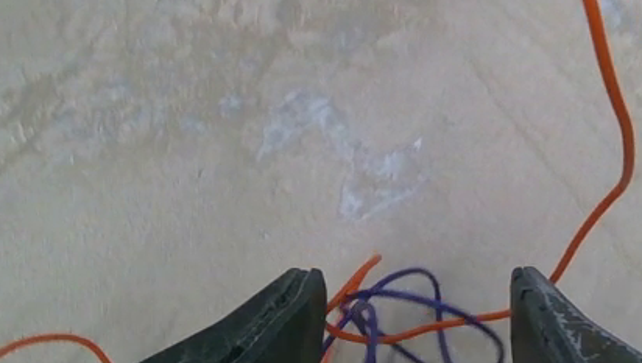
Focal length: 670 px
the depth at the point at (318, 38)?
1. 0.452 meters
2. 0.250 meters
2

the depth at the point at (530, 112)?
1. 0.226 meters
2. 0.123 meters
1

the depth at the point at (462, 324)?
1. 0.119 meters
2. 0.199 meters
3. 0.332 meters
2

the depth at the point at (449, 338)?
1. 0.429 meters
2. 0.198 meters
2

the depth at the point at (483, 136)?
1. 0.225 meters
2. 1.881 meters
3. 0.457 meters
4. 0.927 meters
1

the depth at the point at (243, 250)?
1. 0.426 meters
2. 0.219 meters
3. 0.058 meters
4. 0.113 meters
2

